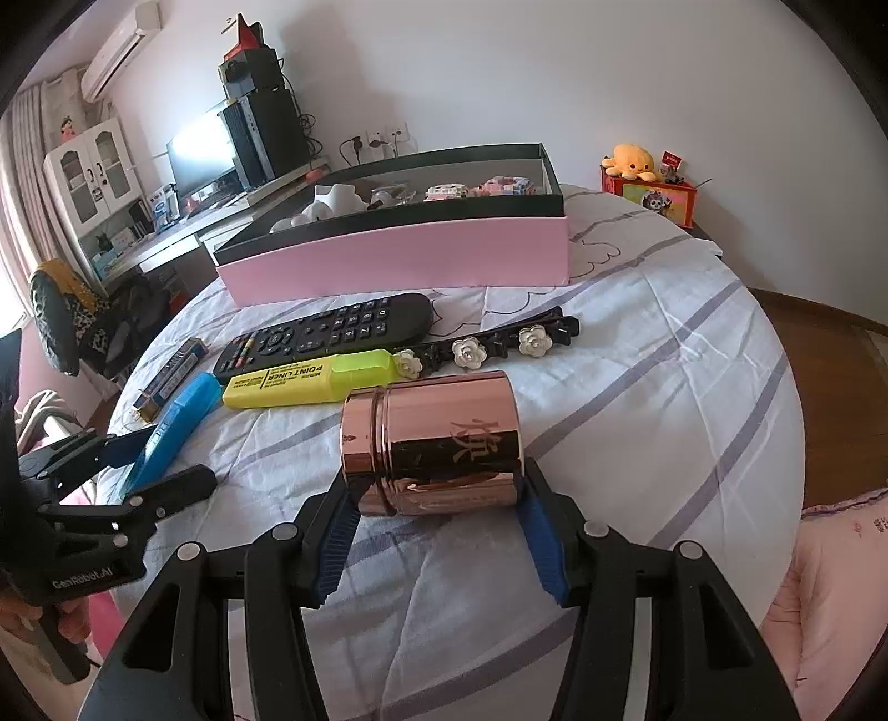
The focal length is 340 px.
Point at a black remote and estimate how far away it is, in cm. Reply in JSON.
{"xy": [393, 321], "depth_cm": 18.1}
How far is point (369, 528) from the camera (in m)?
0.112
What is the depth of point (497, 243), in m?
0.187
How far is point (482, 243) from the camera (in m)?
0.190
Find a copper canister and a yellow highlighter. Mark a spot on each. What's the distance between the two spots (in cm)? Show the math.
Copper canister: pixel (433, 444), depth ≈ 9.1 cm
Yellow highlighter: pixel (328, 379), depth ≈ 15.8 cm
Gap across the image ≈ 5.4 cm
Depth gap = 15.8 - 9.1 = 6.7 cm
Total distance = sqrt(gap across the image^2 + depth gap^2) = sqrt(5.4^2 + 6.7^2) = 8.6 cm
